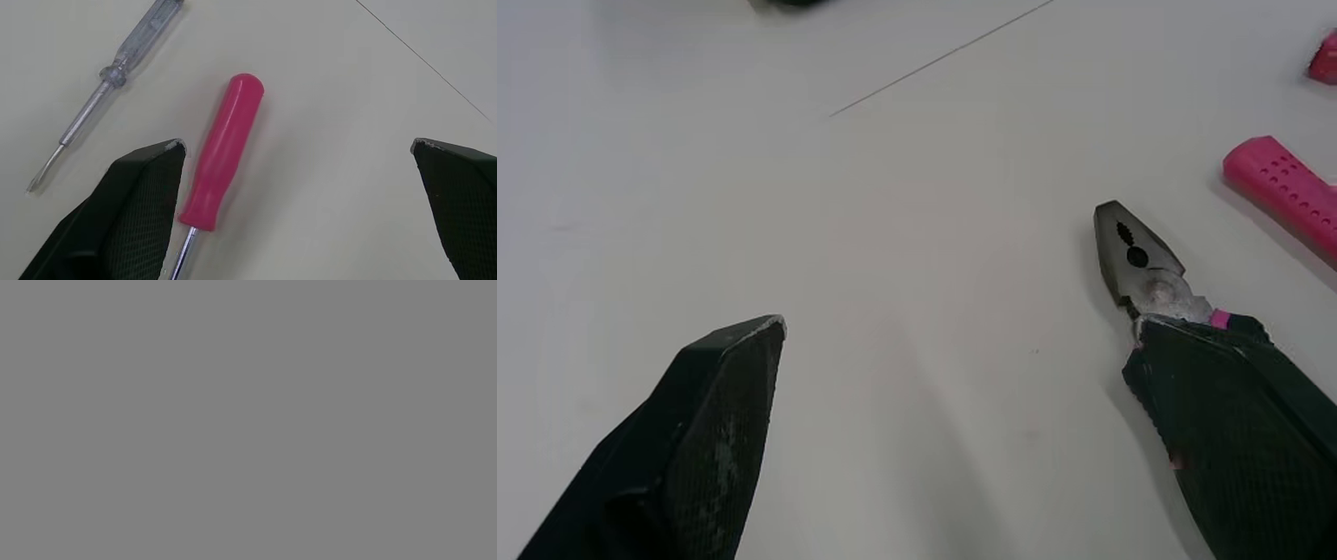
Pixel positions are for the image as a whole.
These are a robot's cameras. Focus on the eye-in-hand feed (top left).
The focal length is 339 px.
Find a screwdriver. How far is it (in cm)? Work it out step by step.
Pixel: (220, 151)
Opposite edges: (190, 194), (219, 205)
Size in pixels = √((219 - 190)² + (205 - 194)²) = 31 px
True size ≈ 1.6 cm
Distance = focal length · true size / size in pixels = 339 · 1.6 / 31 = 17.5 cm
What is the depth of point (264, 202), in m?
0.192
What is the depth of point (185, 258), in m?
0.168
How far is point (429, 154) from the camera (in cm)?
9.4
